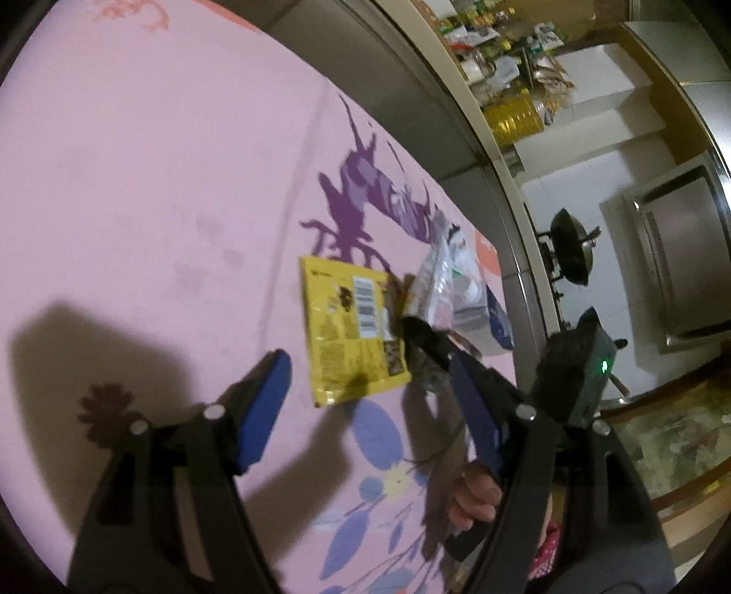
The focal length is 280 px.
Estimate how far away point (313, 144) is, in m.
0.181
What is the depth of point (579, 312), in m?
1.061
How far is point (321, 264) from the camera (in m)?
0.155
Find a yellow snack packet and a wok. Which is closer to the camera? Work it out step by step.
Yellow snack packet: pixel (352, 329), depth ≈ 15.9 cm
Wok: pixel (571, 247), depth ≈ 77.5 cm
Compare the depths: 15.9 < 77.5
Closer to the camera: yellow snack packet
